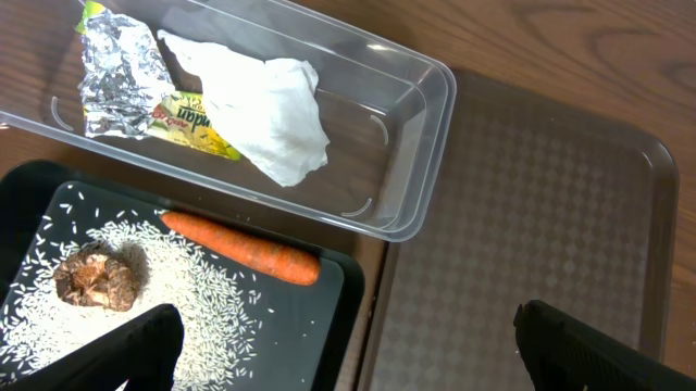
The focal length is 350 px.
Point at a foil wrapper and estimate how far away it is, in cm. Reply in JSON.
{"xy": [126, 85], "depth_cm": 28.2}
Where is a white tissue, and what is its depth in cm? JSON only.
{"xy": [262, 110], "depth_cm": 29.0}
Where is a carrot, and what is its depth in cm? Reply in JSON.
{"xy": [276, 260], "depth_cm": 28.3}
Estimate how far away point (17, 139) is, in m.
0.287
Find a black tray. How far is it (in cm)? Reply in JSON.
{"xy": [308, 326], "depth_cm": 30.6}
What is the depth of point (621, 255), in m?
0.370
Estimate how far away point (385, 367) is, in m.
0.312
